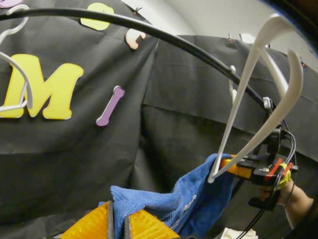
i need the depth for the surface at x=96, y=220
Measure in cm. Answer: 7.8 centimetres
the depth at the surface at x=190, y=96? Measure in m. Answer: 0.875 metres
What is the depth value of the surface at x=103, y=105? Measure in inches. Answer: 27.8 inches
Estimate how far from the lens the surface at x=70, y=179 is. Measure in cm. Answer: 61.9 centimetres
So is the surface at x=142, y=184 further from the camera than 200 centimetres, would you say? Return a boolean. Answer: false
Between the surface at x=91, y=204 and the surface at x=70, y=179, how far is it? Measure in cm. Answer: 36.7 centimetres
